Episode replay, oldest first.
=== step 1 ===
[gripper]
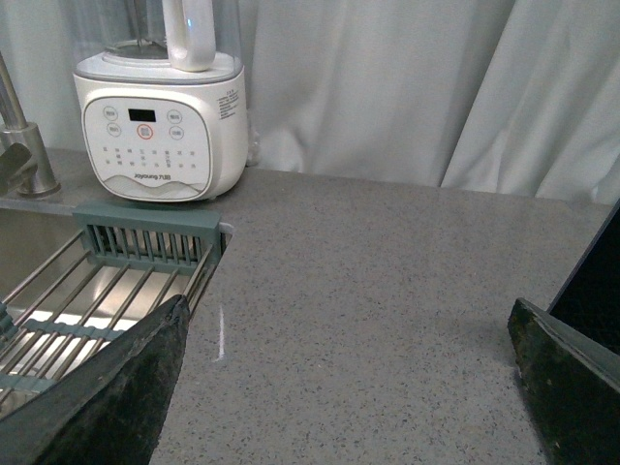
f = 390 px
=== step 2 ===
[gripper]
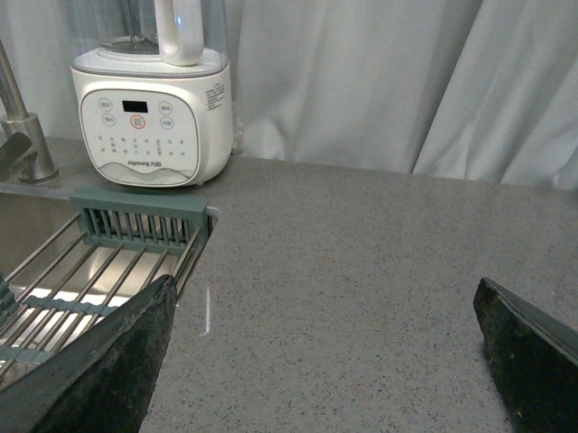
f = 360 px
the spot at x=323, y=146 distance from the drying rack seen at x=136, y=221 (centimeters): 33.4
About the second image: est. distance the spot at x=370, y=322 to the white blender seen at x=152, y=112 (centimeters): 36.1
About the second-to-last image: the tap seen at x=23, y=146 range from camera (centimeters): 50.1
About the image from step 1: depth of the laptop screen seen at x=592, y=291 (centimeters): 28.3
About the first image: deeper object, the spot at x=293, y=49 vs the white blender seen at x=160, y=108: spot at x=293, y=49
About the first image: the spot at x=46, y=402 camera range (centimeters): 6.3
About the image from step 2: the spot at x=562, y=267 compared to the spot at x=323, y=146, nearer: spot at x=562, y=267
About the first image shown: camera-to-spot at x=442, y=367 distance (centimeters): 34.2
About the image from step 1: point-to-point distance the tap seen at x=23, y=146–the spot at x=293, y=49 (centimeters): 39.5
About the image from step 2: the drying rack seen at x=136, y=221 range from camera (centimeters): 53.5
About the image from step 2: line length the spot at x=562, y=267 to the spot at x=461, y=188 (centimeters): 20.7
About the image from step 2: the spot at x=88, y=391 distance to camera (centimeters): 6.3
